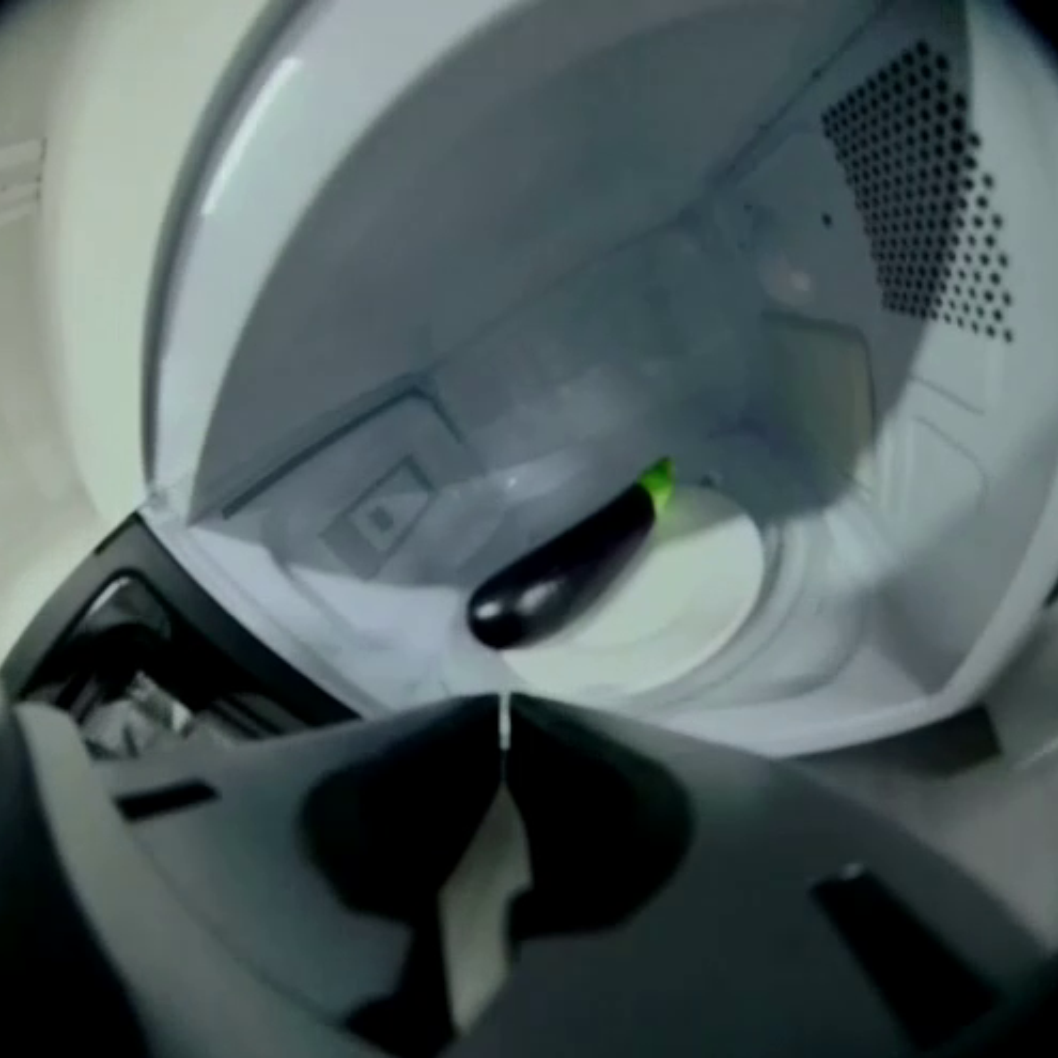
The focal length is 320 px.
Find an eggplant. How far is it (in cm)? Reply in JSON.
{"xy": [526, 601], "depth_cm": 15.0}
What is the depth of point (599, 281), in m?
0.189
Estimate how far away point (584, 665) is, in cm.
14.7
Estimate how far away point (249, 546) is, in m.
0.158
